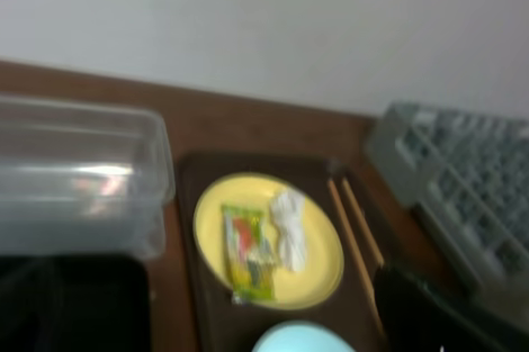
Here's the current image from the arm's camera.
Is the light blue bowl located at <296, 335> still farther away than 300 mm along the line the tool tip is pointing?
No
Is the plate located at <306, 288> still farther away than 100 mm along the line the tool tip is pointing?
Yes
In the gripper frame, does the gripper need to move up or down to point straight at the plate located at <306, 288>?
In the end effector's frame, pointing straight at the plate located at <306, 288> requires the gripper to move down.
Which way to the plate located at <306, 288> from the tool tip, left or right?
Right!
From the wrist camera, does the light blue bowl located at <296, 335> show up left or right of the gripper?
I'd say right.
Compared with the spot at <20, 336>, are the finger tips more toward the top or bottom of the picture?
The finger tips are closer to the top edge than the spot at <20, 336>.
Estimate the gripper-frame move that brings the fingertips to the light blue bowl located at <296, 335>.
Shift 75 mm to the right, 235 mm down and 160 mm forward.
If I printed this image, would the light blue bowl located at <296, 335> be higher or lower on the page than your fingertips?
In the image, the light blue bowl located at <296, 335> appears lower than the fingertips.
